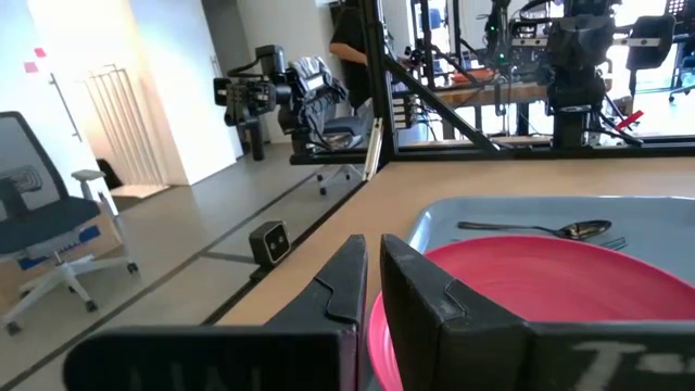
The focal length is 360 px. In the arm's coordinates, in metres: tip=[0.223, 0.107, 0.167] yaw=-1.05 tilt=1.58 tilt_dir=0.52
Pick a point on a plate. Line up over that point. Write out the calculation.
Plate: at (558, 280)
Spot straight below the gripper: below the picture
Error right in the picture ≈ 0.169 m
Error up in the picture ≈ 0.195 m
Picture right, in the arm's axes = (cos(yaw), sin(yaw)) = (cos(-1.05), sin(-1.05)) = (0.498, -0.867)
Picture up, in the arm's axes = (-sin(yaw), cos(yaw)) = (0.867, 0.498)
Move = error right × picture right + error up × picture up = 0.169 × (0.498, -0.867) + 0.195 × (0.867, 0.498) = (0.253, -0.049) m
Goal = tip + move = (0.223, 0.107) + (0.253, -0.049) = (0.476, 0.058) m
Distance to move = √(0.253² + (-0.049)²) = 0.258 m
Lined up before moving (within 0.02 m)? 0.258 ≥ 0.02, so no
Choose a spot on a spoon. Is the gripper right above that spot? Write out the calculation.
Spoon: at (582, 229)
Spot straight below the gripper: below the picture
Error right in the picture ≈ 0.246 m
Error up in the picture ≈ 0.283 m
Picture right, in the arm's axes = (cos(yaw), sin(yaw)) = (cos(-1.05), sin(-1.05)) = (0.498, -0.867)
Picture up, in the arm's axes = (-sin(yaw), cos(yaw)) = (0.867, 0.498)
Move = error right × picture right + error up × picture up = 0.246 × (0.498, -0.867) + 0.283 × (0.867, 0.498) = (0.368, -0.072) m
Goal = tip + move = (0.223, 0.107) + (0.368, -0.072) = (0.591, 0.035) m
Distance to move = √(0.368² + (-0.072)²) = 0.375 m
Lined up (within 0.02 m)? 0.375 ≥ 0.02, so no
